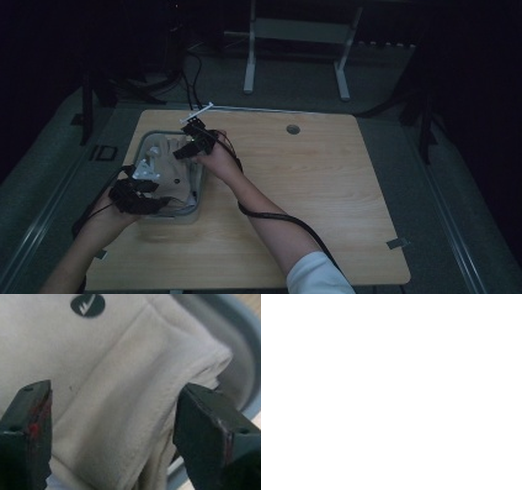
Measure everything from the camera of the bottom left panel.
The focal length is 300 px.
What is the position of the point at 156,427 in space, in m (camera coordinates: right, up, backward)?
(0.008, -0.012, -0.102)

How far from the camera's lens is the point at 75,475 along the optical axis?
11.0 centimetres

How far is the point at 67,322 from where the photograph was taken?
5.27 inches

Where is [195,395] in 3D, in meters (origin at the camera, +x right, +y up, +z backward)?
(0.019, -0.001, -0.094)

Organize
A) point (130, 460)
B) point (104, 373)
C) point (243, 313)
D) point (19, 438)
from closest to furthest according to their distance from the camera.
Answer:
point (19, 438)
point (130, 460)
point (104, 373)
point (243, 313)

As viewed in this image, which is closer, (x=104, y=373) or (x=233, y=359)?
(x=104, y=373)

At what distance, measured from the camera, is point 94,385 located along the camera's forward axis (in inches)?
4.87

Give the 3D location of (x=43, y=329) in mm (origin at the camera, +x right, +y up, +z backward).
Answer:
(-40, 29, -132)

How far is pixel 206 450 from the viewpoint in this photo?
0.278 feet

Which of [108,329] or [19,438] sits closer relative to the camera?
[19,438]

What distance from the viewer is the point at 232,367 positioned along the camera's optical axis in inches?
6.14

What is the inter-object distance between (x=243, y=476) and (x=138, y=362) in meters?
0.062

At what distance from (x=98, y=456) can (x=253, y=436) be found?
0.052 m

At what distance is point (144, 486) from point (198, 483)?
0.023 meters

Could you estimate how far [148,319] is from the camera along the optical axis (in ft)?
0.442

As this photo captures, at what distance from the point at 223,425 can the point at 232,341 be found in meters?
0.090

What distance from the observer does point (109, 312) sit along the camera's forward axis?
0.135m

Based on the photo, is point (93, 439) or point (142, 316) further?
point (142, 316)

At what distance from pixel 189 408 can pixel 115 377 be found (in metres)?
0.039

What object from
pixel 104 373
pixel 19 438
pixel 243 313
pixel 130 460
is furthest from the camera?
pixel 243 313

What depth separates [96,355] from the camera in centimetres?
13.0

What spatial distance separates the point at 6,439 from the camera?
68 millimetres

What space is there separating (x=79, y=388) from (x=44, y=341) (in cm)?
2.8
